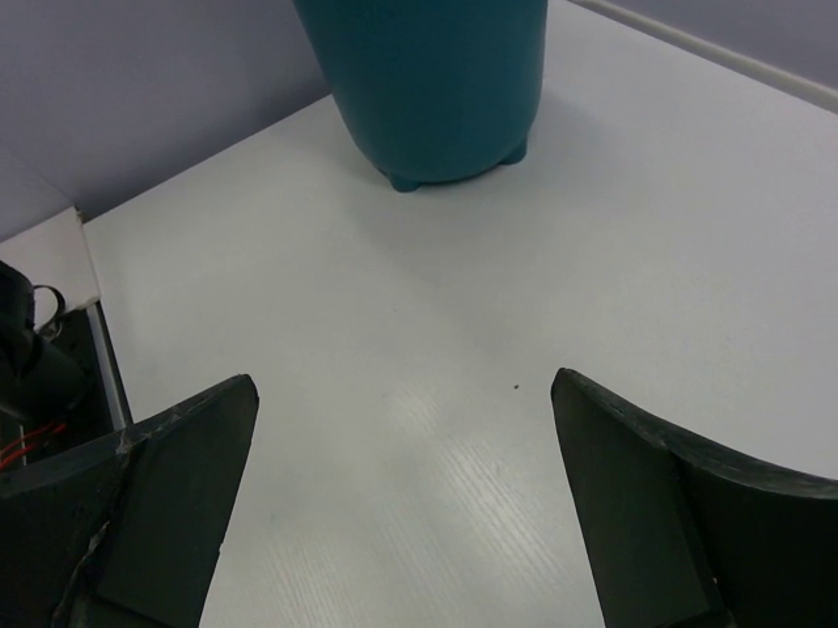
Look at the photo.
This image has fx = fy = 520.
How far is the bin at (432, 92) in front of your fingers, counting only the gripper's forward direction in centimeters? Answer in JSON.
Answer: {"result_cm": 33.0}
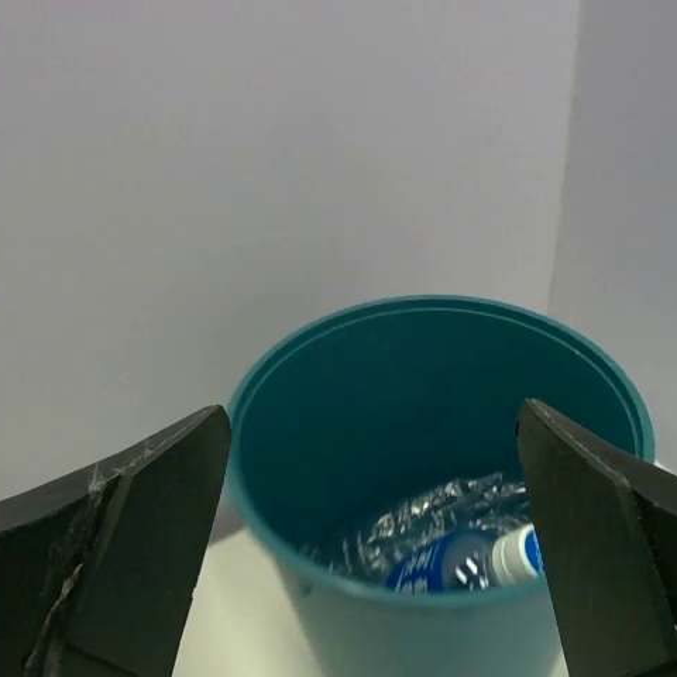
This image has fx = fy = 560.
How far is the blue-labelled bottle at (467, 560) in front of your fingers, counting only the gripper's forward direction in centimeters? Answer in JSON.
Answer: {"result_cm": 1.9}
